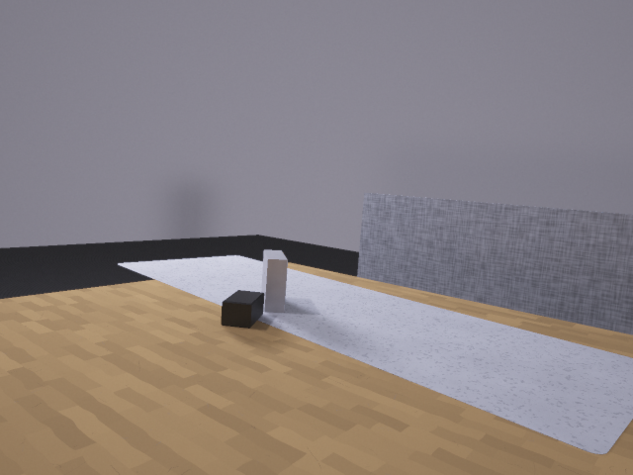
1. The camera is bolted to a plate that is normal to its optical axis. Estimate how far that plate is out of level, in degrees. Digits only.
84
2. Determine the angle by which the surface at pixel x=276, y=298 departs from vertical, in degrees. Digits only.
0
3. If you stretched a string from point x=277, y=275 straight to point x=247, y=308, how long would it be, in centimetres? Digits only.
7.4
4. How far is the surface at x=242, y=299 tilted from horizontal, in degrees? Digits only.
2
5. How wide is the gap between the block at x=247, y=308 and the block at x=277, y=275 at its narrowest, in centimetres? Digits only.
1.1
